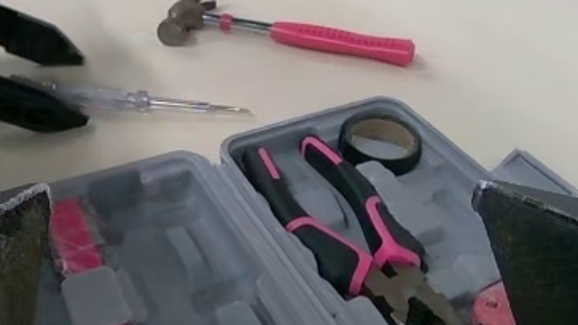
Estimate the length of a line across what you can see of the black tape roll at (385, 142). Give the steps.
Actual size ≈ 4.4 cm
Opposite edges: (340, 132), (421, 151)
Size in the image = √((421 - 340)² + (151 - 132)²) = 83 px
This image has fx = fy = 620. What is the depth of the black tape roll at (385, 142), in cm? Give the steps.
Distance from the camera = focal length × actual size / size in the image = 620 × 4.4 / 83 = 32.9 cm
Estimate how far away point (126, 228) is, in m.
0.294
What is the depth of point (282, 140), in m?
0.334
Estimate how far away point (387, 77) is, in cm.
42.6
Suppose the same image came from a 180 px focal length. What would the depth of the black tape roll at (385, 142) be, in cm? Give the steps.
Distance from the camera = focal length × actual size / size in the image = 180 × 4.4 / 83 = 9.5 cm
